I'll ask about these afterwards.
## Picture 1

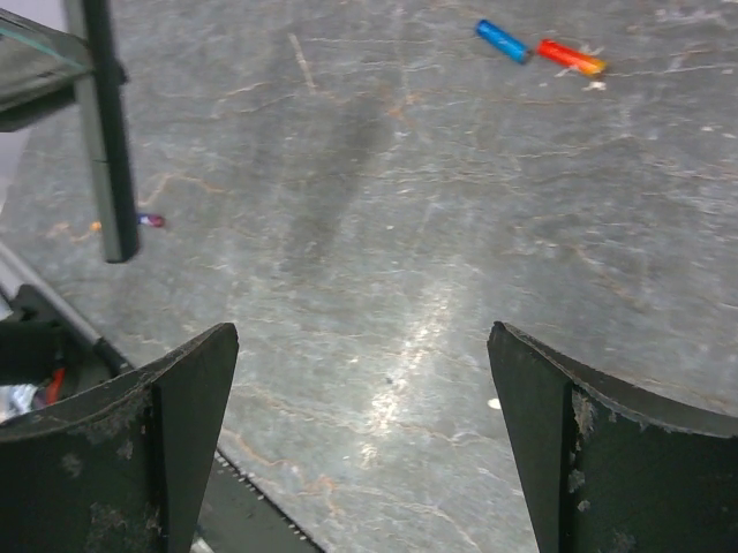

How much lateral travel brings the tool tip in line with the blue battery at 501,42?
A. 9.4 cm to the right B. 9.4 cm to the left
A. 9.4 cm to the right
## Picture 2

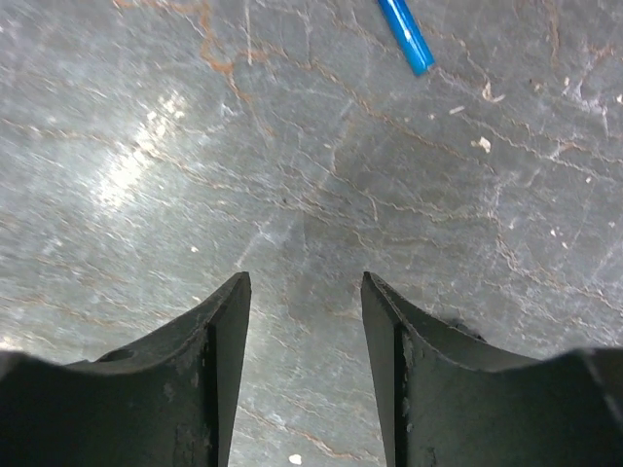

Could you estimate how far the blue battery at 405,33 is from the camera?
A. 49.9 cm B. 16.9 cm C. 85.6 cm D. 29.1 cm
B. 16.9 cm
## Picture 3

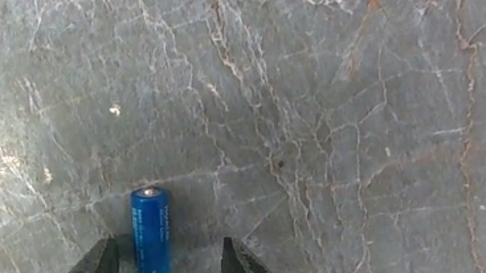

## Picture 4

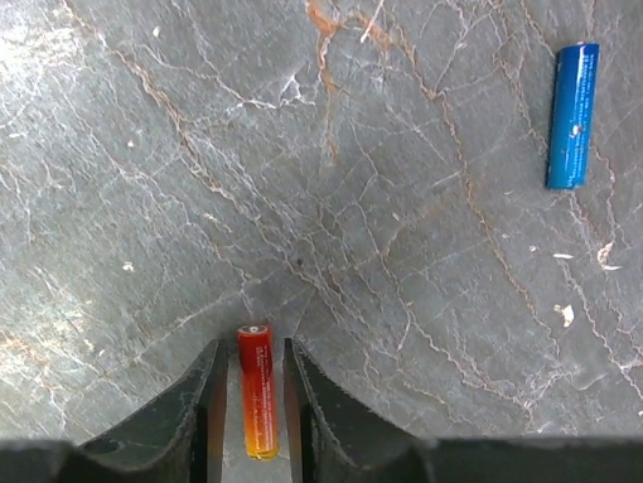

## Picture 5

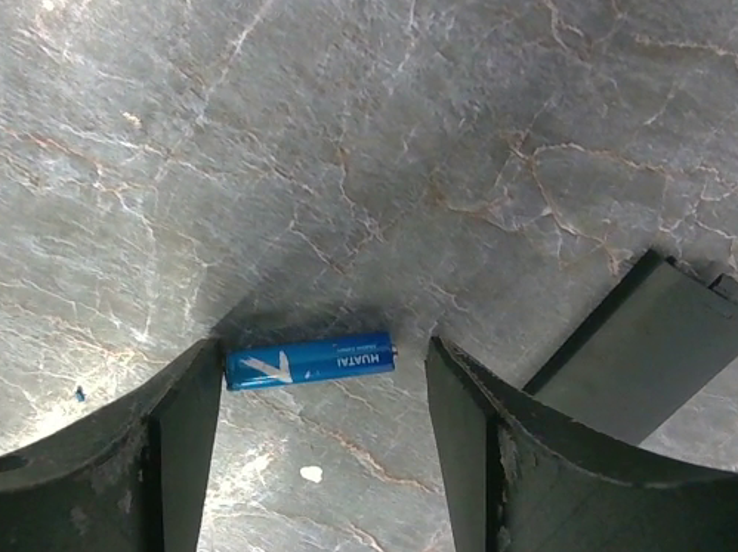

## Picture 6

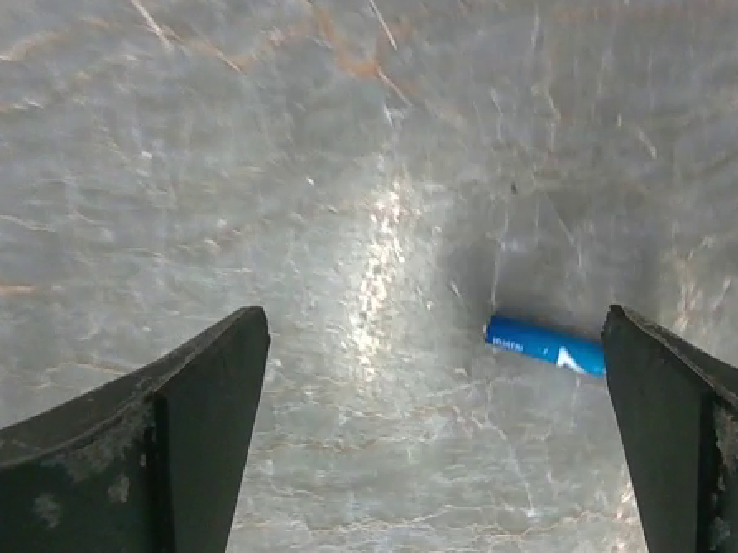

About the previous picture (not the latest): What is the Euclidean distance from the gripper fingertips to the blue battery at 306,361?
0.7 cm.
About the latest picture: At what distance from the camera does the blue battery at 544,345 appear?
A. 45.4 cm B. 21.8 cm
B. 21.8 cm
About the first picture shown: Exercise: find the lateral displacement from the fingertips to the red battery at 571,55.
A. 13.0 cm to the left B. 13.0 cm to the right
B. 13.0 cm to the right
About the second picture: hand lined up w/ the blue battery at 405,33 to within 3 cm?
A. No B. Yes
A. No
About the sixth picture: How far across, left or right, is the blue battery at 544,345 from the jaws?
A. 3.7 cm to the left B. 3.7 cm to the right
B. 3.7 cm to the right
